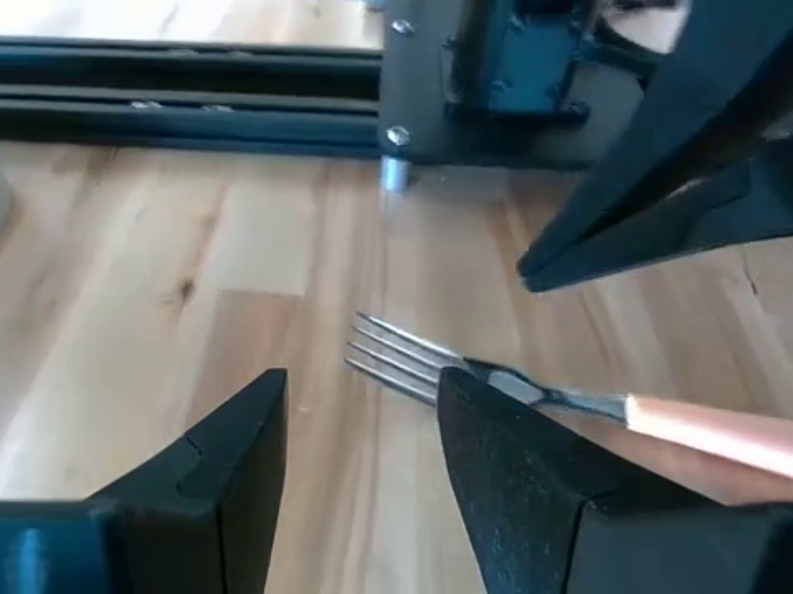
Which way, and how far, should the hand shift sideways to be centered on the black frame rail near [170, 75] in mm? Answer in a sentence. My estimate is 96 millimetres to the left.
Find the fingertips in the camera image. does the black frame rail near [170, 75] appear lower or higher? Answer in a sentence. In the camera image, the black frame rail near [170, 75] appears higher than the fingertips.
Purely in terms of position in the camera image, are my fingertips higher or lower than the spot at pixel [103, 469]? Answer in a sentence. The fingertips are higher in the camera image.
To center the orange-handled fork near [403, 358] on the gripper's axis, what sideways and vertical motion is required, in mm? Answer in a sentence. The alignment correction needed for the orange-handled fork near [403, 358] in the gripper frame is 19 millimetres to the right and 30 millimetres down.
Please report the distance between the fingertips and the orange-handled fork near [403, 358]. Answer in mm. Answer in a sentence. The fingertips are 86 millimetres from the orange-handled fork near [403, 358].
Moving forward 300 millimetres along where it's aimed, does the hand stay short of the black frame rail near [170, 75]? No
